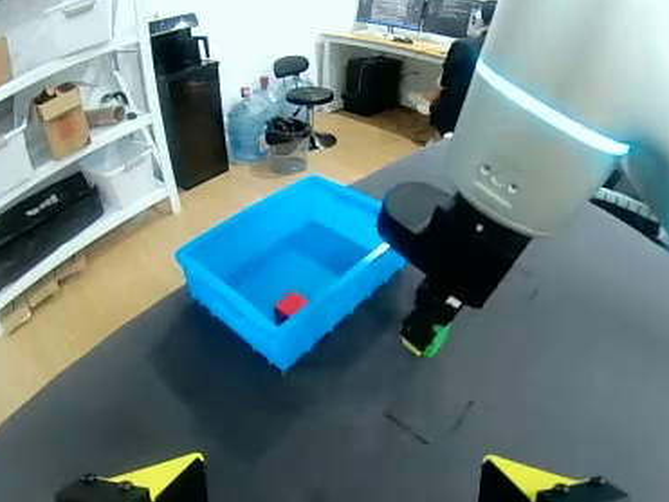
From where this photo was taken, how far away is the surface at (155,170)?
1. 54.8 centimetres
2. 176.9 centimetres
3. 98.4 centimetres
2

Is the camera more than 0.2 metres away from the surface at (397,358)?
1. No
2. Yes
2

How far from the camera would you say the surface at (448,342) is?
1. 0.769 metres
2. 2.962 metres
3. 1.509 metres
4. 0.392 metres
4

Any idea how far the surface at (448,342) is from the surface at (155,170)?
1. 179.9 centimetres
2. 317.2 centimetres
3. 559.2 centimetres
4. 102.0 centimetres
1

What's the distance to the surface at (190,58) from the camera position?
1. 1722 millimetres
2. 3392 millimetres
1

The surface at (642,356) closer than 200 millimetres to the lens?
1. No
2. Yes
1

